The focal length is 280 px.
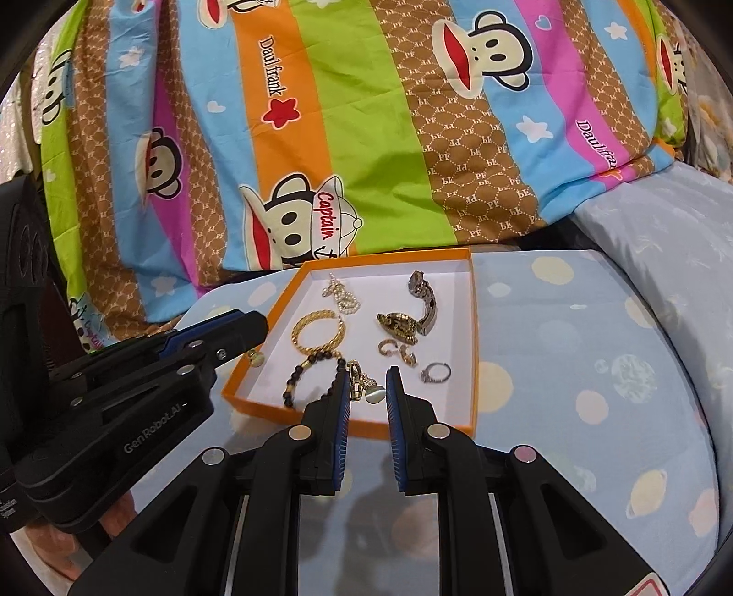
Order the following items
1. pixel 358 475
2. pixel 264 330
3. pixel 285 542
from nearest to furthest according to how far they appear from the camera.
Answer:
pixel 285 542 < pixel 264 330 < pixel 358 475

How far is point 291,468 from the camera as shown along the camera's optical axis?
0.062 meters

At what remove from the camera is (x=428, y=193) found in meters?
0.405

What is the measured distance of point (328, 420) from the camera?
3.32 inches

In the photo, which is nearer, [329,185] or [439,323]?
[439,323]

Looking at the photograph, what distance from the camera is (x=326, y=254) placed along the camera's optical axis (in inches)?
17.02

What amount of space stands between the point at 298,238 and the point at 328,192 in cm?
8.9

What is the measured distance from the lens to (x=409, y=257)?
32.0 cm

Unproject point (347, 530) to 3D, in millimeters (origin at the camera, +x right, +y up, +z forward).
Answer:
(-14, -143, 142)

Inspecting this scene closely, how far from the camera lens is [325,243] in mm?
437

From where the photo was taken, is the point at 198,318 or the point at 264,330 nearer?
the point at 264,330

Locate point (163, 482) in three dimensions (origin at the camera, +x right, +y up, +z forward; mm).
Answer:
(-203, -173, 187)

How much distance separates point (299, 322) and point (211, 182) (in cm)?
40.8

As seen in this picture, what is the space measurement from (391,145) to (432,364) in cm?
33.8

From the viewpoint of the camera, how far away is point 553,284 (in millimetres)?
254

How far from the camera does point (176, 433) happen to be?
0.064 meters

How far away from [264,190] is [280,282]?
0.169m

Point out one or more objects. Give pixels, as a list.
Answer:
- dark bead bracelet (307, 372)
- pale round stone (375, 395)
